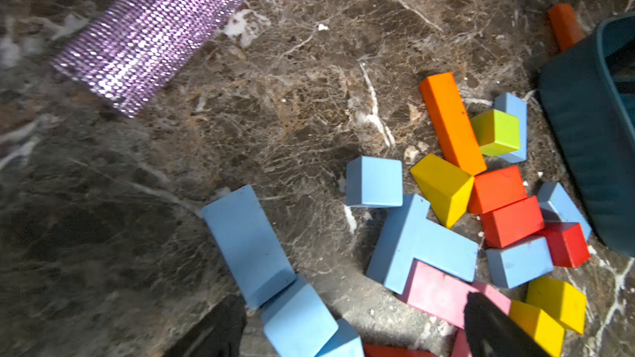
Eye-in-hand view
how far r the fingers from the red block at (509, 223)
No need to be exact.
Around 183 mm to the red block at (509, 223).
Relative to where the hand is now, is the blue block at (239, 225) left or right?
The blue block at (239, 225)? left.
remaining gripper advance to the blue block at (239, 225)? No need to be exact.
Close to 49 mm.
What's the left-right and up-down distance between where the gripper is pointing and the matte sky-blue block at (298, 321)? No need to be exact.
Slide 27 mm to the left and 39 mm down.
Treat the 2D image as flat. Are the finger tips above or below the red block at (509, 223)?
The finger tips appear below the red block at (509, 223) in the 2D image.
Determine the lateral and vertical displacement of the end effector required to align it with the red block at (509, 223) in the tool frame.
To center the red block at (509, 223) on the tool axis, the gripper moves 137 mm to the right and 53 mm down.
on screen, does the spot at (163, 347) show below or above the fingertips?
The spot at (163, 347) appears below the fingertips in the photo.
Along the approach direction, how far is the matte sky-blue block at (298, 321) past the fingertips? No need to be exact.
Something like 19 mm.
